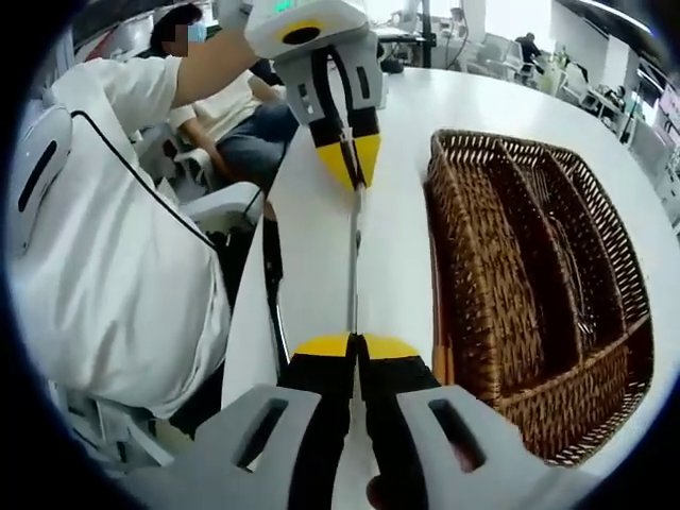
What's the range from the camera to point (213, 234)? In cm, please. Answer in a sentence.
From where the picture was taken, point (213, 234) is about 39.7 centimeters away.
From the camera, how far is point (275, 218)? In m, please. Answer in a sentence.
From the viewpoint of this photo, point (275, 218) is 0.233 meters away.
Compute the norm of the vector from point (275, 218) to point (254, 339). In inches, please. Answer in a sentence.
The Euclidean distance from point (275, 218) to point (254, 339) measures 5.0 inches.
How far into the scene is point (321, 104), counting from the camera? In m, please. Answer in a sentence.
The range from the camera to point (321, 104) is 0.153 meters.
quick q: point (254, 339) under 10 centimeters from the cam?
no
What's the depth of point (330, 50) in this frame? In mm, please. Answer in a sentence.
Point (330, 50) sits 126 millimeters from the camera.
